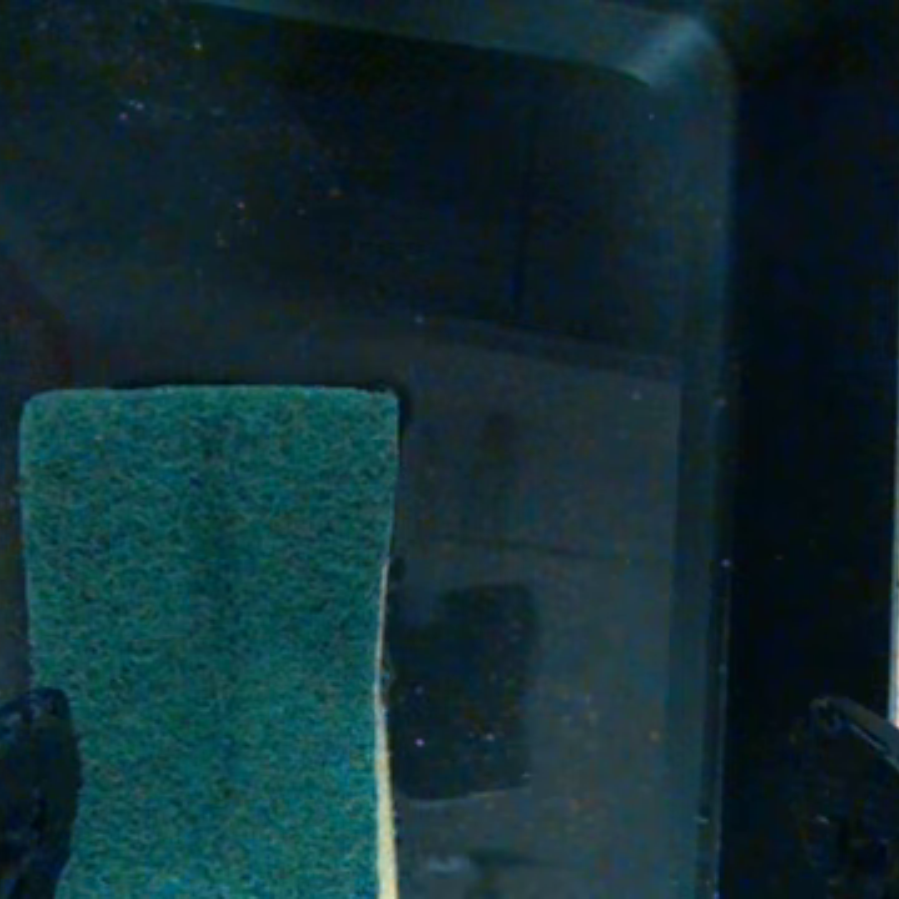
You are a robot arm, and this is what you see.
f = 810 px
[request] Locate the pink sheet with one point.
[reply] I don't see a pink sheet.
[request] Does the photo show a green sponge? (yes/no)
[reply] yes
